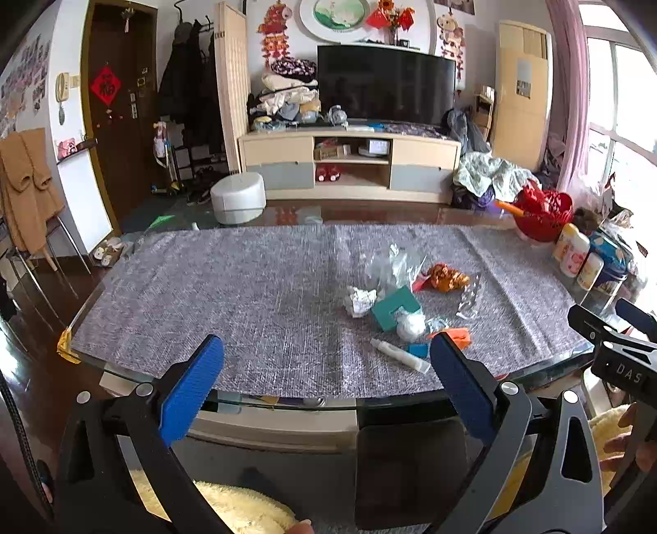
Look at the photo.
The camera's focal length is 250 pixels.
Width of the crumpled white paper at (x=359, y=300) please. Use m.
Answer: 0.040 meters
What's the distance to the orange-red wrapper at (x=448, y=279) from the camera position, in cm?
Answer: 38.0 centimeters
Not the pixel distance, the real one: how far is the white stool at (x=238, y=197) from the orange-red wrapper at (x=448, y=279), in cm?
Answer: 115.9 centimeters
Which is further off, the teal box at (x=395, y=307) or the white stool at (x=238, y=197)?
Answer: the white stool
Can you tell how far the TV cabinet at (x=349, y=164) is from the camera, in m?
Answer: 1.740 meters
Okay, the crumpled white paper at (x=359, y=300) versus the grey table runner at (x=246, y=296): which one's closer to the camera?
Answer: the crumpled white paper
